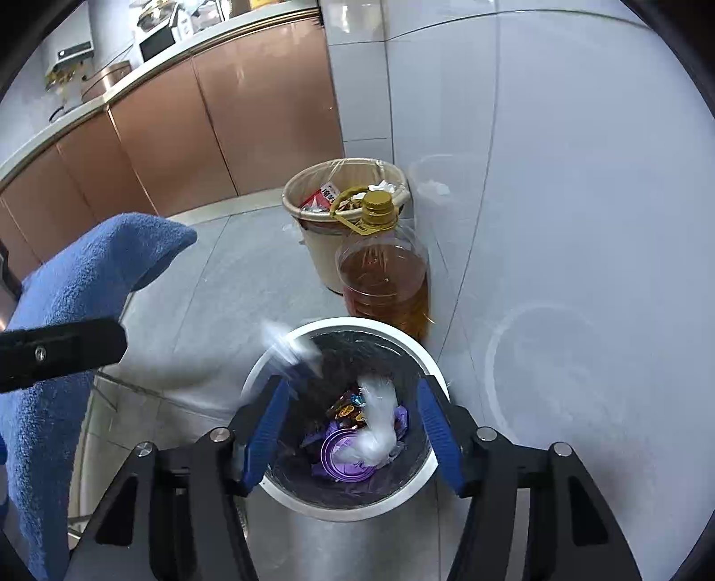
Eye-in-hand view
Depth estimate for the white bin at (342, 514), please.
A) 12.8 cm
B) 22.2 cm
B)
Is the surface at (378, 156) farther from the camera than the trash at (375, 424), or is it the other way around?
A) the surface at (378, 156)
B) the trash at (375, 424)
A)
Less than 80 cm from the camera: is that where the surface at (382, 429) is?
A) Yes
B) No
A)
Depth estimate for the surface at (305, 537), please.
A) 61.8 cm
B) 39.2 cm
B)
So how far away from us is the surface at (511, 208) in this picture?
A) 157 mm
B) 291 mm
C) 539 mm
A)
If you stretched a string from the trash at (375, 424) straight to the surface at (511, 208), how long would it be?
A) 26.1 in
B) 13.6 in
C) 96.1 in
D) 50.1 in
B)
